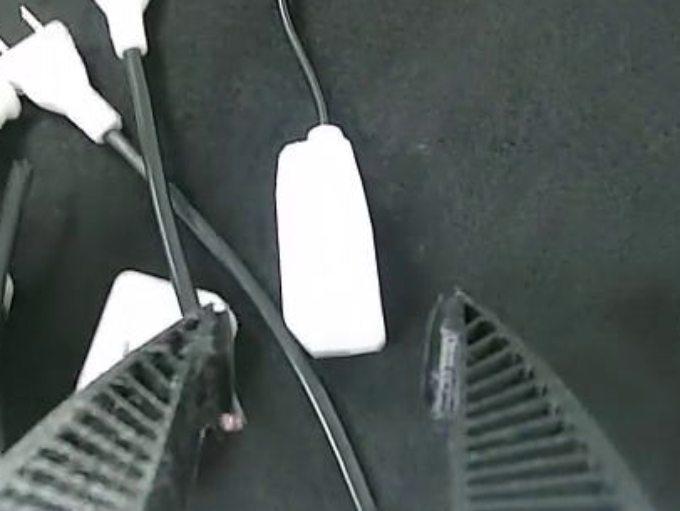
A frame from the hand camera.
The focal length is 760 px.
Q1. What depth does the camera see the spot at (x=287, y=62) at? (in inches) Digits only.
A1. 9

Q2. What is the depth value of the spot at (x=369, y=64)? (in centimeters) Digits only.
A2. 22

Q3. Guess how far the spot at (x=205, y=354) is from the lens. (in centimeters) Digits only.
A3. 12

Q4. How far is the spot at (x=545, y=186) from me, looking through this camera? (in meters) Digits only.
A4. 0.20

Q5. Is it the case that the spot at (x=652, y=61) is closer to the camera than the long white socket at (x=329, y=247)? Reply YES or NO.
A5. NO.

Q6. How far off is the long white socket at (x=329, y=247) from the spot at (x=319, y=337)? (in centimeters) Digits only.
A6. 2

